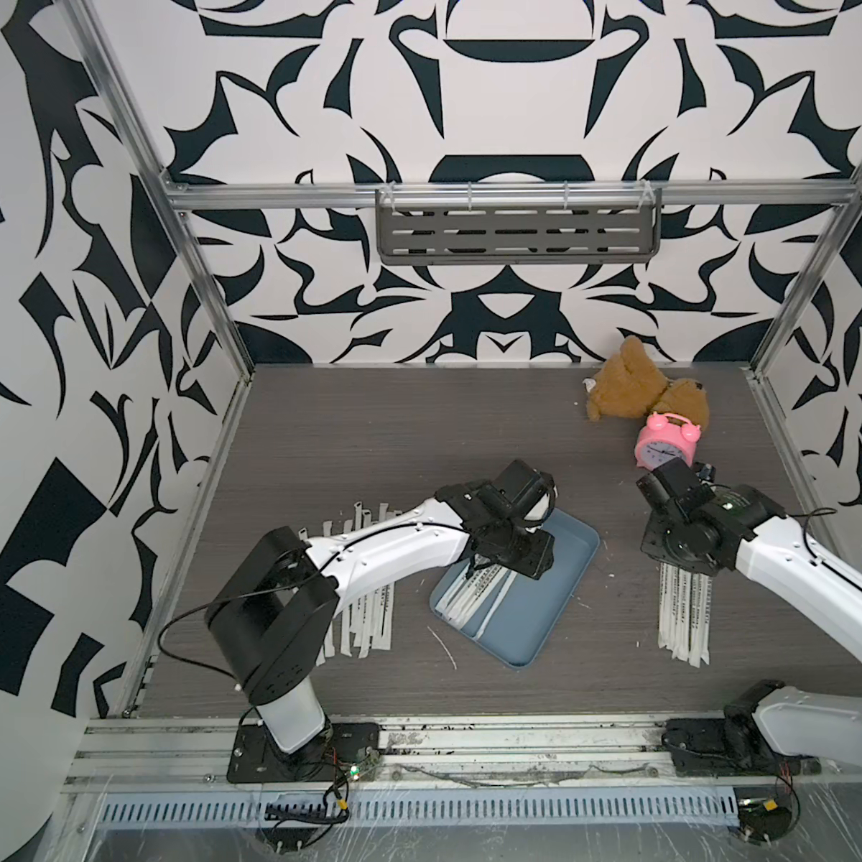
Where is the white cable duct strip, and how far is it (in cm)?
(684, 804), 72.1 cm
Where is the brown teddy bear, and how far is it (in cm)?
(631, 385), 107.6 cm
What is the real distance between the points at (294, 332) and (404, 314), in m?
0.247
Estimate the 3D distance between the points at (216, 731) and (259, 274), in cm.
80.2
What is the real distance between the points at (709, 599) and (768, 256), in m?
0.664
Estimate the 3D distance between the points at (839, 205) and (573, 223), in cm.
46.7
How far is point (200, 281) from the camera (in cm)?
106.2
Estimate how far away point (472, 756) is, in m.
0.763
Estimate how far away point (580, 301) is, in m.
1.147
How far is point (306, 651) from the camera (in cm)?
44.6
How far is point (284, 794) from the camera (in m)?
0.730
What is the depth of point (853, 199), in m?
0.945
